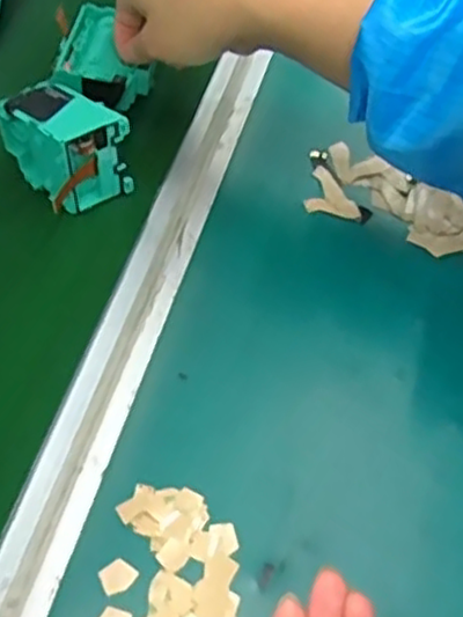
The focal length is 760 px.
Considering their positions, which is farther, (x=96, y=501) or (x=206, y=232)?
(x=206, y=232)

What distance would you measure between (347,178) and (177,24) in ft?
0.537

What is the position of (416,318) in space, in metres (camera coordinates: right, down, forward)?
(0.116, 0.006, 0.489)

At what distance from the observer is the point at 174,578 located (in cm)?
39.3

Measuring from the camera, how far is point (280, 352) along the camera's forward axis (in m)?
0.466

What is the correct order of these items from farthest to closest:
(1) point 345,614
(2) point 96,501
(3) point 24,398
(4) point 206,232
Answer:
(4) point 206,232 > (3) point 24,398 > (2) point 96,501 > (1) point 345,614

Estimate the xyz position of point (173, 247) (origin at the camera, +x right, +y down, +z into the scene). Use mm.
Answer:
(-38, -40, 498)

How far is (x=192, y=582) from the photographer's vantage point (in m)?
0.393

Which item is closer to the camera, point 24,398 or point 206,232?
point 24,398

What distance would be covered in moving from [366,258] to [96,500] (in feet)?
0.746

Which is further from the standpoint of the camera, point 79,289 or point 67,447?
point 79,289

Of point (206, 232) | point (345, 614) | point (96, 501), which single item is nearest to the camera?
point (345, 614)

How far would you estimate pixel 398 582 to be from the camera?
0.404 meters

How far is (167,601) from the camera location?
0.387 meters

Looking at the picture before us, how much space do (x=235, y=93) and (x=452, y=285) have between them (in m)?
0.213

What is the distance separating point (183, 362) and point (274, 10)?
21.0 cm

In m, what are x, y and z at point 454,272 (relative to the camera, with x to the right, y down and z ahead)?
(0.145, -0.024, 0.504)

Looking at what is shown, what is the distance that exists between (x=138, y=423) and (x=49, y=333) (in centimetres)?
8.6

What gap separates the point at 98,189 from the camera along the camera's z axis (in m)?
0.509

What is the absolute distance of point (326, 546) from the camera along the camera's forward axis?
40.9 cm

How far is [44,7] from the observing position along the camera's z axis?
59.8cm

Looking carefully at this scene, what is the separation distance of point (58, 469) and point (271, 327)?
0.152 metres

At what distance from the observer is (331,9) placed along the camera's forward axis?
1.360 ft
